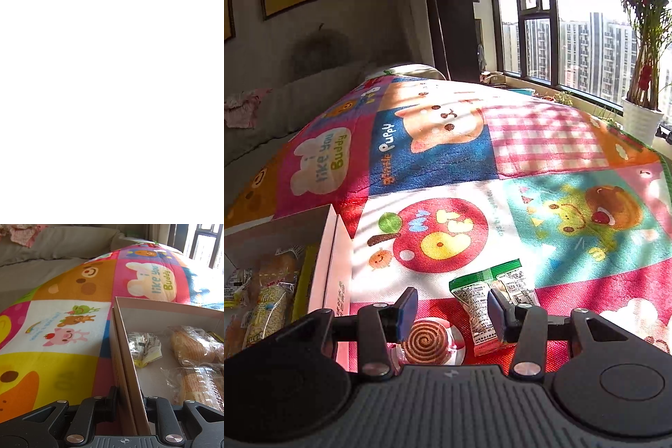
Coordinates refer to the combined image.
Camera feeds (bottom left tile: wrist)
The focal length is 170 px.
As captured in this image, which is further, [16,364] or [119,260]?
[119,260]

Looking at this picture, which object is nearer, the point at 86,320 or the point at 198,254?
the point at 86,320

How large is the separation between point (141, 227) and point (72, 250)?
0.658m

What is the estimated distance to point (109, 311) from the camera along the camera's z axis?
336 millimetres

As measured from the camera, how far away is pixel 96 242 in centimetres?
117.6

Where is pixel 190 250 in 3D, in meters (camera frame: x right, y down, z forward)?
(1.645, -1.910, 3.004)

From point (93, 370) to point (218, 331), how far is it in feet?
0.722

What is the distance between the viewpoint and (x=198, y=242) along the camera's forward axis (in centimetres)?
278.4

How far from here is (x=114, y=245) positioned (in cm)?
110.4

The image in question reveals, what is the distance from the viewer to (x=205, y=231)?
2420 mm

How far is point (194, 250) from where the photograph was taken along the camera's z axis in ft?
9.732

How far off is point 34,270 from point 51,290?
641mm

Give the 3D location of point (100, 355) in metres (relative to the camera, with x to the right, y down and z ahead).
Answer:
(-0.015, 0.027, 0.225)

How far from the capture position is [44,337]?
0.261 metres

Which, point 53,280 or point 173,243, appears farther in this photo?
point 173,243

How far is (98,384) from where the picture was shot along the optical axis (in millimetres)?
184

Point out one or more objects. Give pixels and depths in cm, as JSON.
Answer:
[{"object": "cardboard box", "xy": [130, 372], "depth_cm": 11.2}, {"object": "small yellow-and-white packet", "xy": [144, 347], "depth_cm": 21.0}]

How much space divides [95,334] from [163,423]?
212 mm
